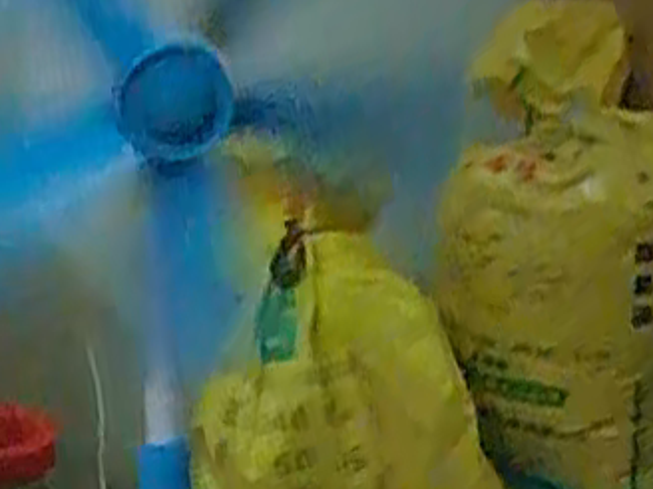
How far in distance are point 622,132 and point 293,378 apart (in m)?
0.51

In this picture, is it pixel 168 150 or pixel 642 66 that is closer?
pixel 168 150

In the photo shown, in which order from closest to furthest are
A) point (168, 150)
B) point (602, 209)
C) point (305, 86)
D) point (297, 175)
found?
point (168, 150) < point (305, 86) < point (297, 175) < point (602, 209)

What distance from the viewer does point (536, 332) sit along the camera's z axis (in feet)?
4.91

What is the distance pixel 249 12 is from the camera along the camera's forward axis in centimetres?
95.8

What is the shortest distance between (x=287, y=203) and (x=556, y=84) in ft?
1.36

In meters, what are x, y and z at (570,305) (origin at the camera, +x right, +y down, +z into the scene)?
(0.300, 0.075, 1.481)

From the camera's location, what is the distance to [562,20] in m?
1.59

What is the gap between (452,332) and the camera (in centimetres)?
148.1

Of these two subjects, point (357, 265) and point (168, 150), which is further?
point (357, 265)

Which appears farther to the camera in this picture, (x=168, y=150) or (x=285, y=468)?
(x=285, y=468)

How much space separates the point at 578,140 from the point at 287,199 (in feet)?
1.27

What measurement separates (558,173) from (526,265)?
0.12 meters

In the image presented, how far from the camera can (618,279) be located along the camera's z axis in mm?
1516

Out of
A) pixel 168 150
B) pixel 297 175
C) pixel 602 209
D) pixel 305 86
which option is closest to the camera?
pixel 168 150

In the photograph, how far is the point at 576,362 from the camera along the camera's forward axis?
5.030 ft

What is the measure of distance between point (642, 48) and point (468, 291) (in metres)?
0.40

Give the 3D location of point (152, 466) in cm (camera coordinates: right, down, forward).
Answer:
(-18.6, 23.8, 129.8)

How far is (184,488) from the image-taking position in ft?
4.44

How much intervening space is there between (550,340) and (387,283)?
0.23 m

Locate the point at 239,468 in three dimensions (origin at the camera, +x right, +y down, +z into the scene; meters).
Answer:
(-0.100, 0.259, 1.397)

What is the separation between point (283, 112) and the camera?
118.7 cm

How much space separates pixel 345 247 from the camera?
149.3 cm
